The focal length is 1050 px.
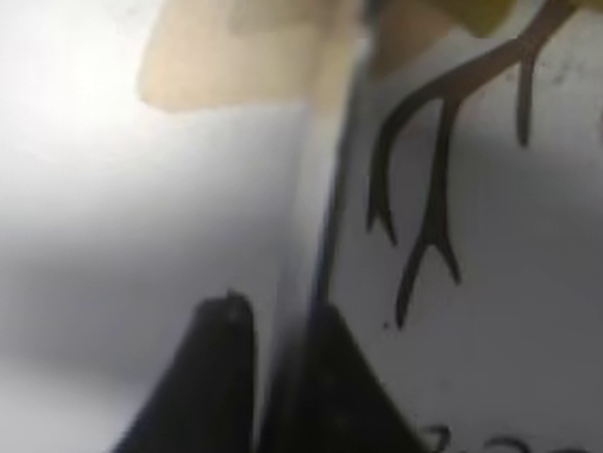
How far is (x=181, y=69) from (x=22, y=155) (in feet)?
0.08

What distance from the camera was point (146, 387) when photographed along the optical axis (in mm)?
153

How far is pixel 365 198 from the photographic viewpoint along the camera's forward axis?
5.71 inches

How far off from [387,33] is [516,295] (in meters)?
0.04

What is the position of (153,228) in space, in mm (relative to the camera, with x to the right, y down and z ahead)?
(-21, 0, 146)

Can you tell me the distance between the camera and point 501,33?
5.47 inches

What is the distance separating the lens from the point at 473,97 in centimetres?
14.1

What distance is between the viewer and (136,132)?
0.466ft

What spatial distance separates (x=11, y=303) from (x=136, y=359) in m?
0.02

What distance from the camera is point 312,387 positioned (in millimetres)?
99

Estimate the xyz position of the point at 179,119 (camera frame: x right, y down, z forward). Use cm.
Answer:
(-1.7, -1.5, 14.2)

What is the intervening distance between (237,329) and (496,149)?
5.0 cm

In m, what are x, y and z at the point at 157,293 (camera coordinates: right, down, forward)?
(-0.020, 0.009, 0.149)

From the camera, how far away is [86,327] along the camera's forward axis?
151 mm

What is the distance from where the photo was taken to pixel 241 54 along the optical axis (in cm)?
13.9

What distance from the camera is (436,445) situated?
0.16m

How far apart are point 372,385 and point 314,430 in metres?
0.01

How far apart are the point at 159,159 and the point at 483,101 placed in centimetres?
4.5
